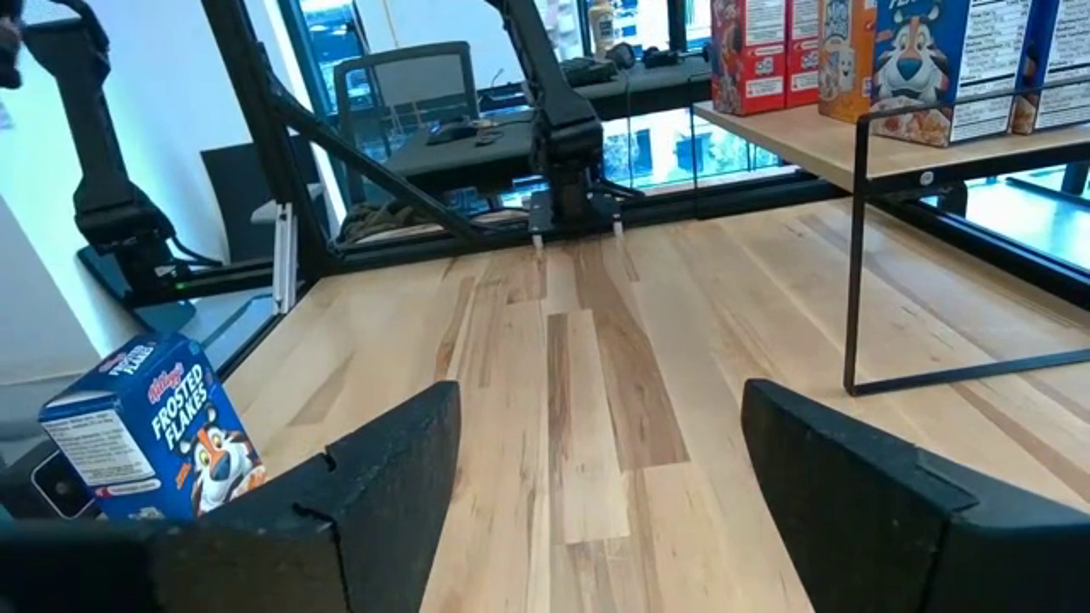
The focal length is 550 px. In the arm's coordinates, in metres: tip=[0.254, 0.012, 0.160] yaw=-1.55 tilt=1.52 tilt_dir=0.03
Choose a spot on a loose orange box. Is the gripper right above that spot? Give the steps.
Loose orange box: pixel (843, 62)
Where the gripper would land: below the image
Gap right in the image: about 0.221 m
Gap up in the image: about 0.375 m
Image right, in the arm's axes = (cos(yaw), sin(yaw)) = (cos(-1.55), sin(-1.55)) = (0.021, -1.000)
Image up, in the arm's axes = (-sin(yaw), cos(yaw)) = (1.000, 0.021)
Move = gap right * image right + gap up * image up = 0.221 * (0.021, -1.000) + 0.375 * (1.000, 0.021) = (0.380, -0.213) m
Goal = tip + move = (0.254, 0.012) + (0.380, -0.213) = (0.634, -0.201) m
Length of the move = sqrt(0.380^2 + (-0.213)^2) = 0.436 m
Lined up (within 0.02 m)? 0.436 >= 0.02, so no
